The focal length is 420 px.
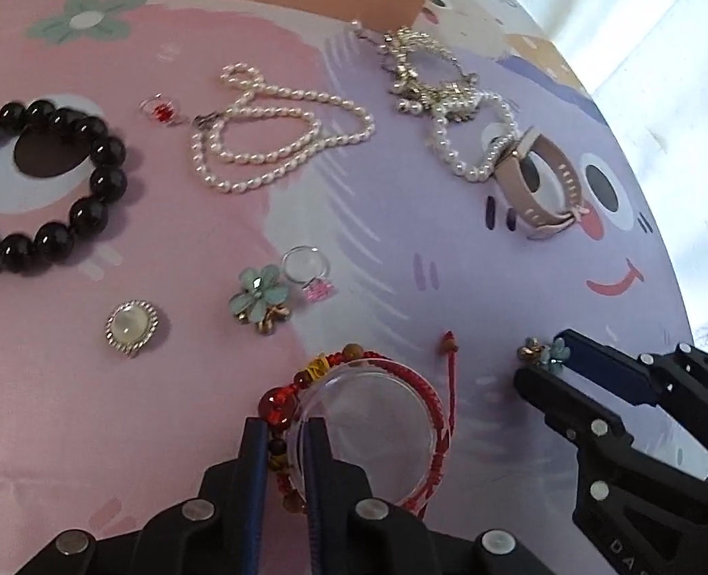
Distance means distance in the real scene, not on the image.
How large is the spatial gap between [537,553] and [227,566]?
0.549 feet

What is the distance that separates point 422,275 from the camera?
0.587 ft

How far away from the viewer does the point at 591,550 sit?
0.550ft

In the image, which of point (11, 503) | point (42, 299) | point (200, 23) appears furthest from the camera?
point (200, 23)

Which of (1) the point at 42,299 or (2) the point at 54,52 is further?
(2) the point at 54,52

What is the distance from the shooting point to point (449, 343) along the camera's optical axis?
170 mm

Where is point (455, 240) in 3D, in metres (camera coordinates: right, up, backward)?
(0.049, 0.023, -0.193)

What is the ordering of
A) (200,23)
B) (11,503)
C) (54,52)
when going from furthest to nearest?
(200,23)
(54,52)
(11,503)

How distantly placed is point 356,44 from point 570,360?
0.22 metres

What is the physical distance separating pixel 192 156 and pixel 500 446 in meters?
0.18

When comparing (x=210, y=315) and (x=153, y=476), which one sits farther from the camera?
(x=210, y=315)

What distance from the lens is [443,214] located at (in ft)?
0.65

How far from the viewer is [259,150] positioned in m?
0.17

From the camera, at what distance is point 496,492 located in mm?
157

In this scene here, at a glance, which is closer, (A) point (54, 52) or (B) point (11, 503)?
(B) point (11, 503)

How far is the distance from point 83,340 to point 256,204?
86 mm

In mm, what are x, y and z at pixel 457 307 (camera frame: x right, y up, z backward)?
(46, -8, -180)

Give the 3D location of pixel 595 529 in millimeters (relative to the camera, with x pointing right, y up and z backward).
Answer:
(79, -71, -96)

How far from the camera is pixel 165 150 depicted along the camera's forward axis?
157 mm

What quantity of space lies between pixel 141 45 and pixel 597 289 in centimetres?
29.9

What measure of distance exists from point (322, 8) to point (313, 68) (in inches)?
2.55

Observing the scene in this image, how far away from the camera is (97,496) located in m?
0.10

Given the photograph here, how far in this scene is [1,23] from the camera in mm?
152
